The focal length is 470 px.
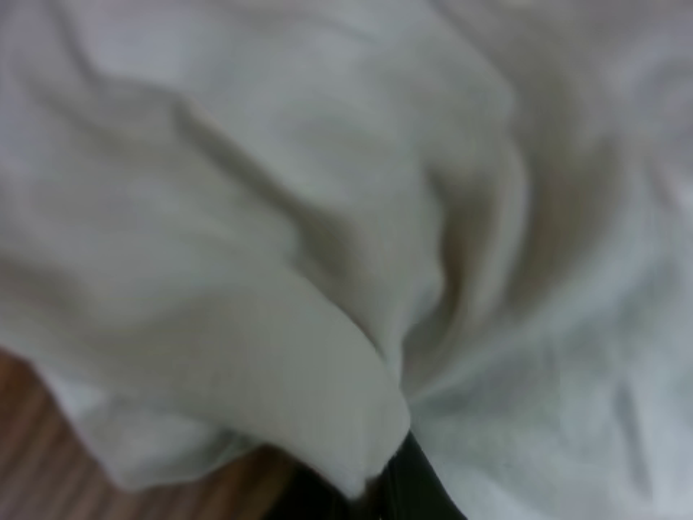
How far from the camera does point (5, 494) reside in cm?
9.2

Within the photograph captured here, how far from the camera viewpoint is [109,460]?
0.10 meters

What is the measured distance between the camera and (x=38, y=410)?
0.306 feet

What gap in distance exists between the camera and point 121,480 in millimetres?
95

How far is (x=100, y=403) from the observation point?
0.10 meters

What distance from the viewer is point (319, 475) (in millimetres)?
65

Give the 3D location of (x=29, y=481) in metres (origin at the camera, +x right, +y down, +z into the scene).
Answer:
(-0.061, 0.043, 0.093)

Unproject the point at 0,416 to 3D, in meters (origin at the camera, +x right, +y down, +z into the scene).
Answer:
(-0.066, 0.030, 0.092)

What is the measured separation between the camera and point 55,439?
0.307 ft

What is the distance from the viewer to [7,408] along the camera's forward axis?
0.303 ft

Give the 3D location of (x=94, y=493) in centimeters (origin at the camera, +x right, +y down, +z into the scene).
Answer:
(-4.9, 4.6, 9.4)

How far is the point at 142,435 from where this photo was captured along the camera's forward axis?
0.10m
